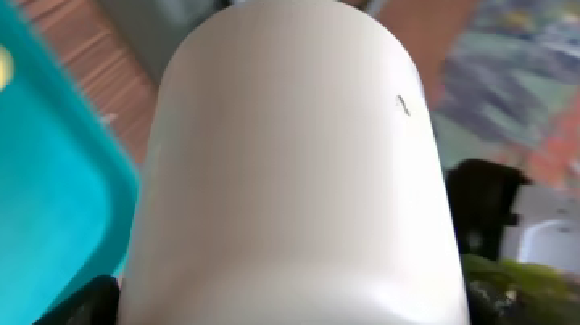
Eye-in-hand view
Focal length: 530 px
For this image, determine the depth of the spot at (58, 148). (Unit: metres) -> Its depth is about 0.288 m.
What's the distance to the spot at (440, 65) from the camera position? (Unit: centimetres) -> Maybe 73.3 cm.
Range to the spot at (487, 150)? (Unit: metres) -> The depth is 1.061 m.
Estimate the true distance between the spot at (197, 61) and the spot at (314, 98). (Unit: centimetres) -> ~2.9 cm
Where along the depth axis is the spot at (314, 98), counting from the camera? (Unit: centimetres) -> Somewhere near 9.0 cm.
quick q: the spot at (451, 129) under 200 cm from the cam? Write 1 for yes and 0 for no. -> 1
